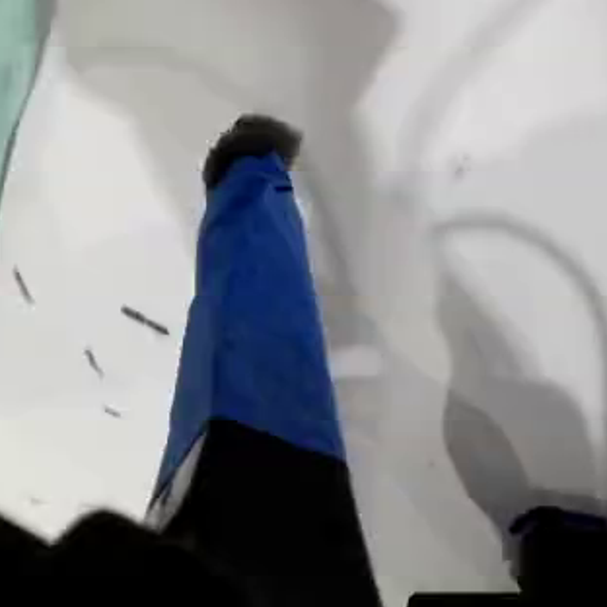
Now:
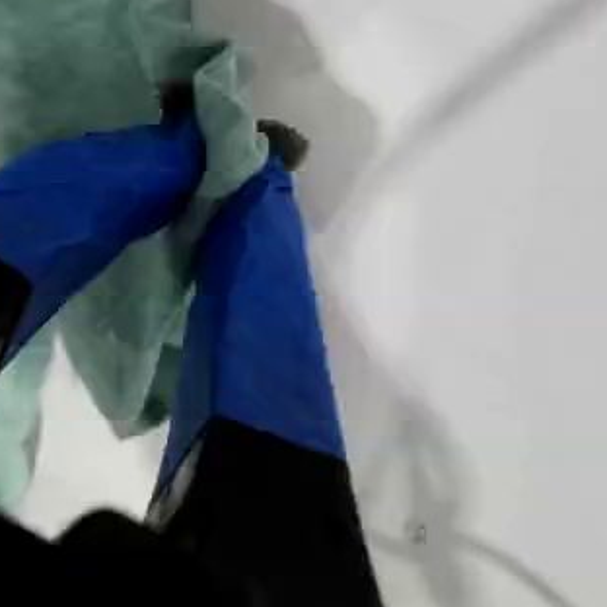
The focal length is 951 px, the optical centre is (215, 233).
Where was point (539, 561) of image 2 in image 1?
[570, 221]
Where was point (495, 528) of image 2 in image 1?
[527, 183]
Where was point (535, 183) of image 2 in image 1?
out of view
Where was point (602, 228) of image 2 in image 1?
out of view
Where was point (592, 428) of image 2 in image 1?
out of view
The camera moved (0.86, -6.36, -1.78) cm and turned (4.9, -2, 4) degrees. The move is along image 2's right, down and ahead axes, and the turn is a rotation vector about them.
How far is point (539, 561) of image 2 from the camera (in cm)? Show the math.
In image 1: (570, 221)
Lens distortion: small
With the camera's turn undone = (570, 221) rotated by (-4.9, 2, -4) degrees = (610, 276)
Parallax in y = 276 - 561 = -285 px
Pixels from centre = 276 - 233 = 43 px
Depth = (focal length * move down - pixels from centre * move ahead) / parallax = (951 * (-6.36) - 43 * (-1.78)) / (-285) = (-6048.36 - (-76.54)) / (-285) = -5971.82 / (-285) = 21.0 cm
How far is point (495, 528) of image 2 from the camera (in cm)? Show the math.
In image 1: (527, 183)
Lens distortion: small
With the camera's turn undone = (527, 183) rotated by (-4.9, 2, -4) degrees = (562, 241)
Parallax in y = 241 - 528 = -287 px
Pixels from centre = 241 - 233 = 8 px
Depth = (focal length * move down - pixels from centre * move ahead) / parallax = (951 * (-6.36) - 8 * (-1.78)) / (-287) = (-6048.36 - (-14.24)) / (-287) = -6034.12 / (-287) = 21.0 cm
